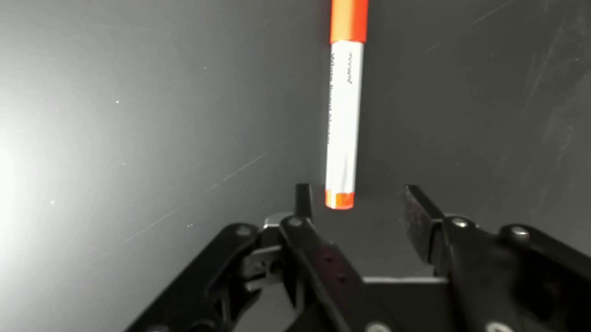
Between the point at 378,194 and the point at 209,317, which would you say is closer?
the point at 209,317

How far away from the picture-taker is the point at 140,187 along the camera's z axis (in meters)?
0.20

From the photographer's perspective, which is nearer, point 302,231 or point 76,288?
point 302,231

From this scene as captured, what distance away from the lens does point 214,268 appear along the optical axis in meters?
0.10

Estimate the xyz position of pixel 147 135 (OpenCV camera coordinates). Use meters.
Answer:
(-0.087, -0.019, 0.196)

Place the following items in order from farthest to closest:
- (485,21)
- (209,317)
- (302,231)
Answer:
(485,21), (302,231), (209,317)

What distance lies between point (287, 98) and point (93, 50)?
0.11 metres

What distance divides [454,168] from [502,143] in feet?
0.11

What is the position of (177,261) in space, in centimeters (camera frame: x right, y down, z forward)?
(-7.5, 5.9, 21.1)

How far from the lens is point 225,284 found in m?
0.10

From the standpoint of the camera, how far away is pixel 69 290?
0.691 feet

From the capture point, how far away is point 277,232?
0.413 feet

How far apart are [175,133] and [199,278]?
122 millimetres

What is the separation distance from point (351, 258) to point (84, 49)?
19.8 cm

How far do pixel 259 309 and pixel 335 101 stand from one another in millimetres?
142

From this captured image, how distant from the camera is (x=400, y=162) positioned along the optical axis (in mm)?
208

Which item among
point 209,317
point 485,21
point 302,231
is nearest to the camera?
point 209,317

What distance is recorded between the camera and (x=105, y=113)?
192mm

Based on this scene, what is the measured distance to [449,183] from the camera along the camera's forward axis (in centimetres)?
21.3

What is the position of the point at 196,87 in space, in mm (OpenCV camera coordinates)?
(-57, -46, 193)

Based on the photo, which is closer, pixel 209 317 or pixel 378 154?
pixel 209 317

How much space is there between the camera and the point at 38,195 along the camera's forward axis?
198 millimetres

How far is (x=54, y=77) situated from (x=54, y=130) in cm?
2.9
